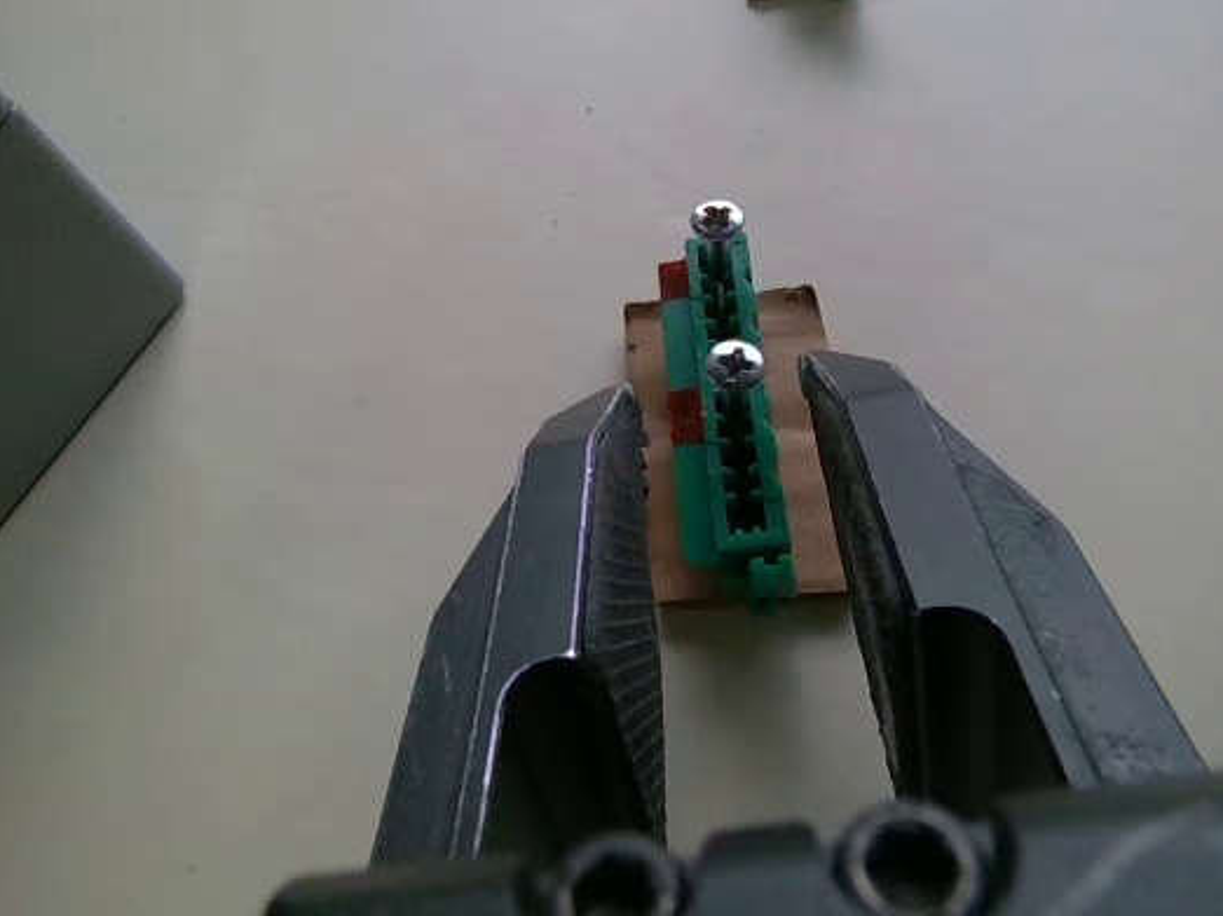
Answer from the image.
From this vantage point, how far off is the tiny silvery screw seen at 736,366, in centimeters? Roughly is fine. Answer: approximately 11 centimeters
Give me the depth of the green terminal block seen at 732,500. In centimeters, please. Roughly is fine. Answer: approximately 10 centimeters
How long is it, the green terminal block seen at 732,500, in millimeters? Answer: approximately 47 millimeters
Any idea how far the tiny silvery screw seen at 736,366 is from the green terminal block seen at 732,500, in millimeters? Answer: approximately 15 millimeters
